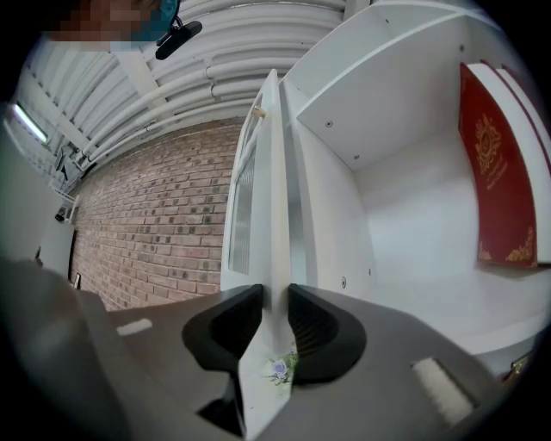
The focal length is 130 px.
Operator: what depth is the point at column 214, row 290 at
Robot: I'd say 529 millimeters.
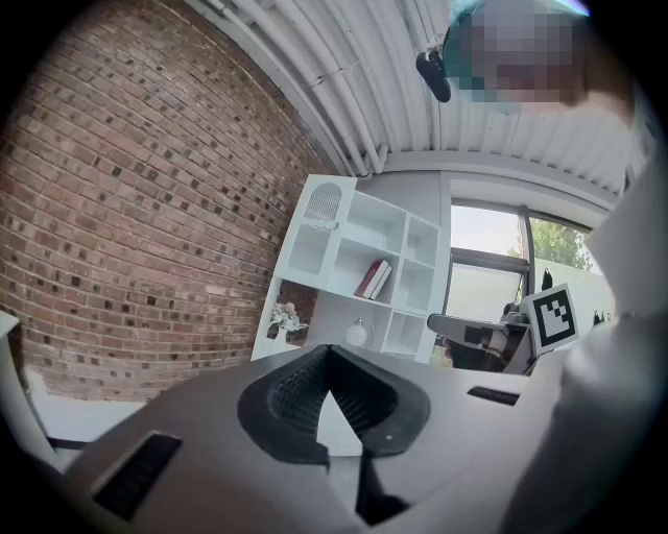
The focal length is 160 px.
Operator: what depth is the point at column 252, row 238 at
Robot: I'd say 908 millimeters.
